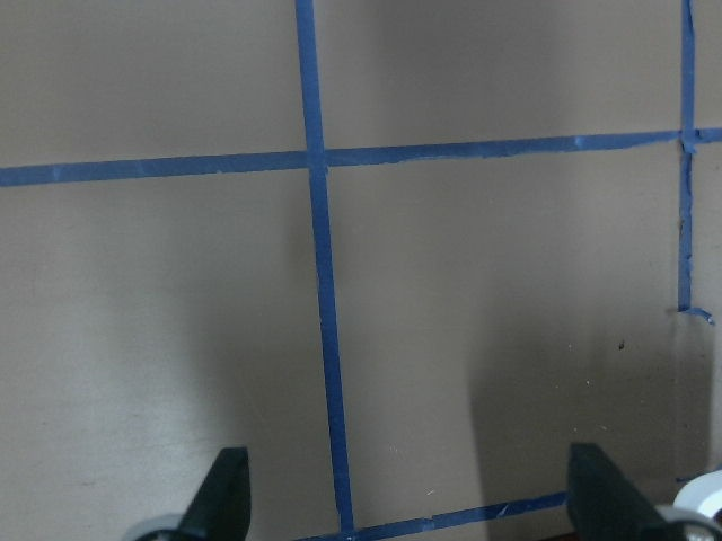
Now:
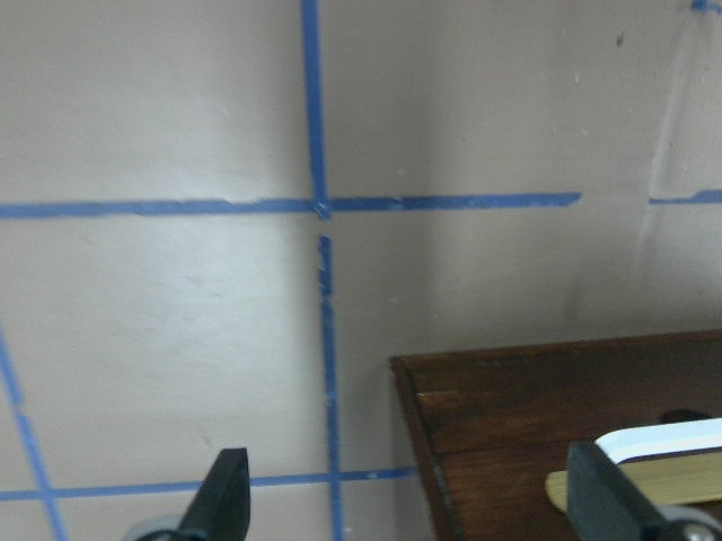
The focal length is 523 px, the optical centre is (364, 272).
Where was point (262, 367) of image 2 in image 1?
out of view
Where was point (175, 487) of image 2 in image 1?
out of view
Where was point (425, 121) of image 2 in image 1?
[448, 438]
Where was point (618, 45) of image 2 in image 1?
[620, 346]
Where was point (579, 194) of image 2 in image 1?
hidden
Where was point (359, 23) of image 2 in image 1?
[375, 359]
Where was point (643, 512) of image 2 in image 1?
on the gripper
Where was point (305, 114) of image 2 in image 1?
[326, 448]
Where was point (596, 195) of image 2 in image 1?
hidden
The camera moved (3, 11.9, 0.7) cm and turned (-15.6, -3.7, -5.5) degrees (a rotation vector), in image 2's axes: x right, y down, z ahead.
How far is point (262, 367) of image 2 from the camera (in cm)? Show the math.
Same point in image 1: out of view, so can't triangulate
Depth by eye ~ 40.6 cm
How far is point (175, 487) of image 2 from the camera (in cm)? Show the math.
Same point in image 1: out of view, so can't triangulate
Depth by eye ~ 44.3 cm
